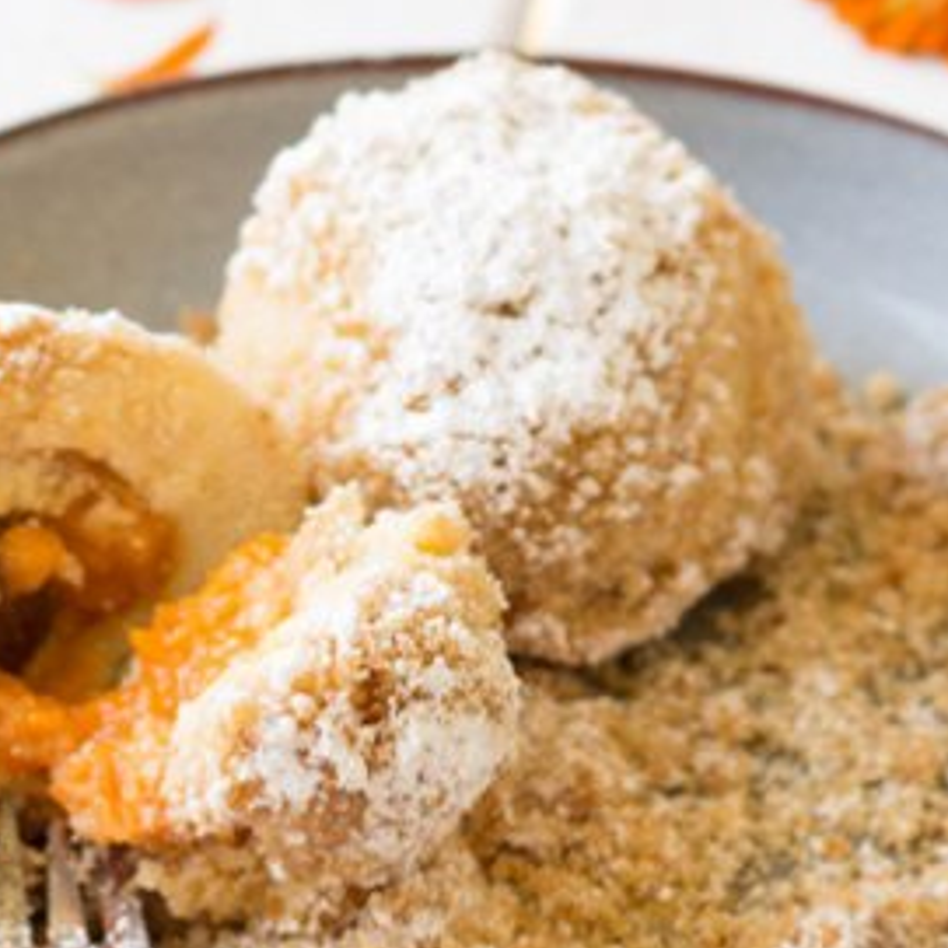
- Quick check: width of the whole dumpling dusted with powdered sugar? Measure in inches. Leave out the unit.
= 2.7
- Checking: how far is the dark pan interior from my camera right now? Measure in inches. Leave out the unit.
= 24.1
